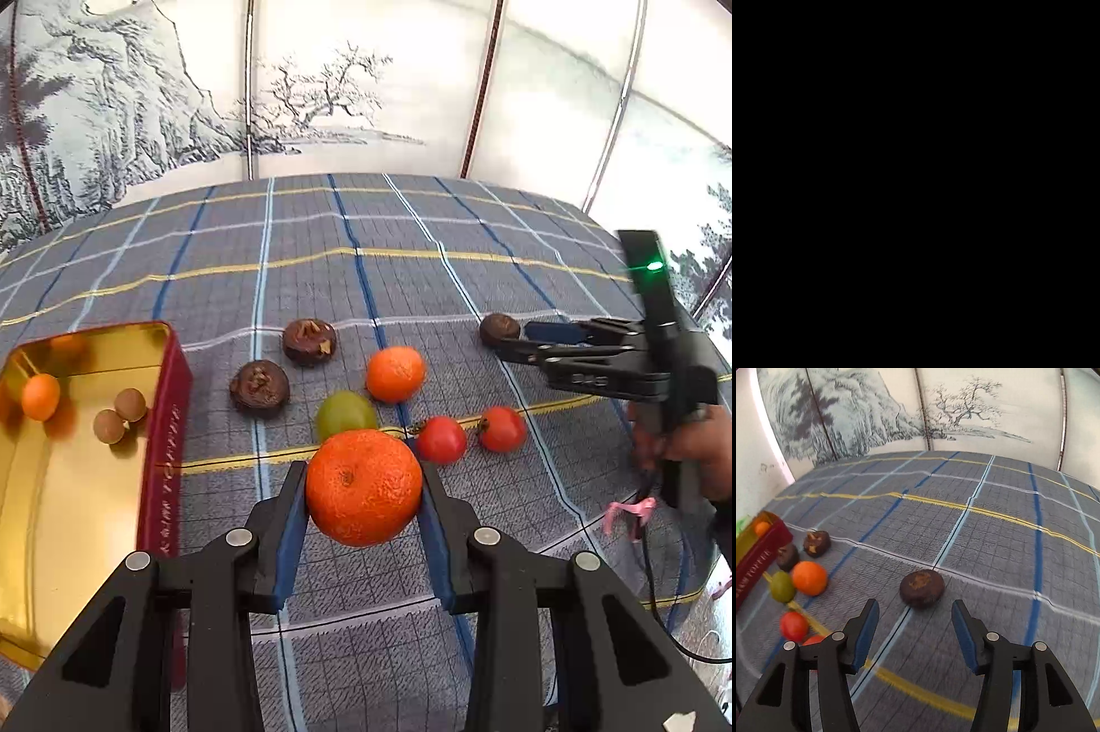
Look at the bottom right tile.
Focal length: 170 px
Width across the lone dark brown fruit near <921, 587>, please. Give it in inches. 1.5in
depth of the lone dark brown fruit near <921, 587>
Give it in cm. About 13.3cm from the camera.
